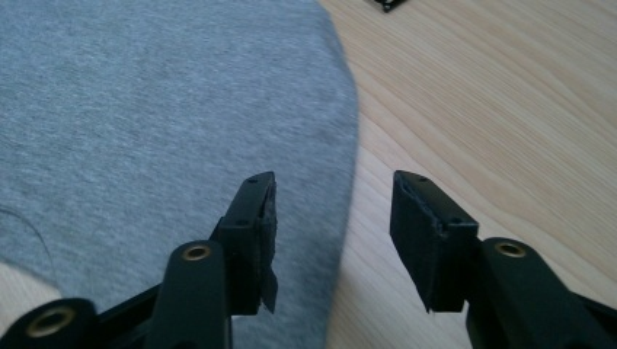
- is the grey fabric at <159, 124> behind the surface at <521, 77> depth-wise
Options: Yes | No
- No
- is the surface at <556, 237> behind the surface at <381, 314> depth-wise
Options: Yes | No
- Yes
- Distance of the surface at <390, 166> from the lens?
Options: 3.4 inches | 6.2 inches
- 6.2 inches
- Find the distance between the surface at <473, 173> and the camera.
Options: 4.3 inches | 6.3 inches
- 6.3 inches
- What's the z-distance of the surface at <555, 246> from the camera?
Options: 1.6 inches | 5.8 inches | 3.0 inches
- 5.8 inches
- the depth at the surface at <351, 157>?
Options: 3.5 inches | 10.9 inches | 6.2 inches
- 6.2 inches
